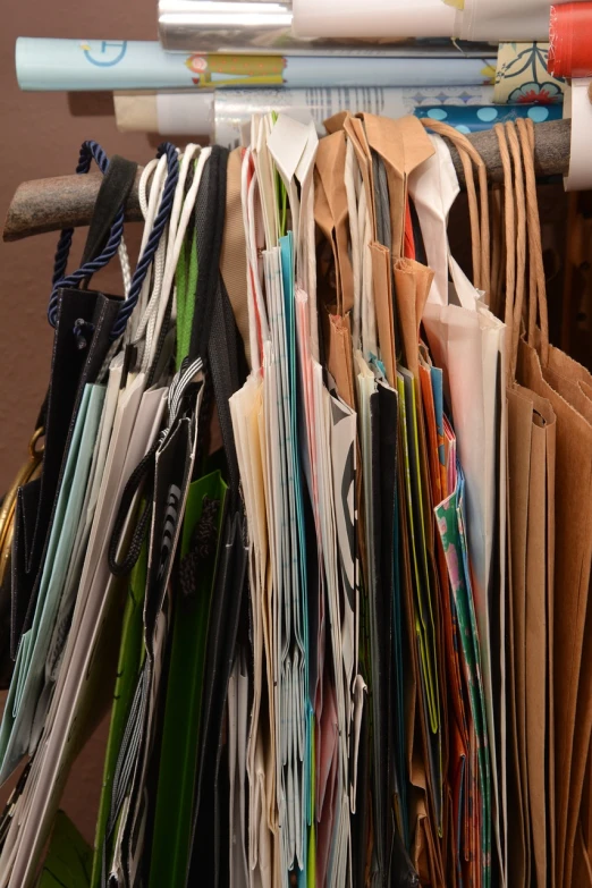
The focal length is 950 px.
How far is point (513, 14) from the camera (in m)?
0.598
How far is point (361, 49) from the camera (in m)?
0.643
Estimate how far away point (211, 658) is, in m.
0.562
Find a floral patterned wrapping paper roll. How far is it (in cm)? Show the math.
Pixel: (526, 76)
Endpoints: (498, 52), (559, 102)
Apparent span = √((559 - 498)² + (102 - 52)²) = 79 px
Physical span ≈ 5.3 cm
Distance = focal length × physical span / apparent span = 950 × 5.3 / 79 = 63.7 cm
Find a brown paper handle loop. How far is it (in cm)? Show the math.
Pixel: (507, 237)
Endpoints: (500, 124), (512, 373)
Apparent span = √((512 - 500)² + (373 - 124)²) = 249 px
Physical span ≈ 15.9 cm
Distance = focal length × physical span / apparent span = 950 × 15.9 / 249 = 60.7 cm
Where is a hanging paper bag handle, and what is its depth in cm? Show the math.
Pixel: (513, 239)
Endpoints: (510, 124), (515, 375)
Apparent span = √((515 - 510)² + (375 - 124)²) = 251 px
Physical span ≈ 16.1 cm
Distance = focal length × physical span / apparent span = 950 × 16.1 / 251 = 60.9 cm
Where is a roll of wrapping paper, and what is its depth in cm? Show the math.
Pixel: (223, 68)
Endpoints: (16, 65), (492, 75)
Apparent span = √((492 - 16)² + (75 - 65)²) = 476 px
Physical span ≈ 32.8 cm
Distance = focal length × physical span / apparent span = 950 × 32.8 / 476 = 65.5 cm
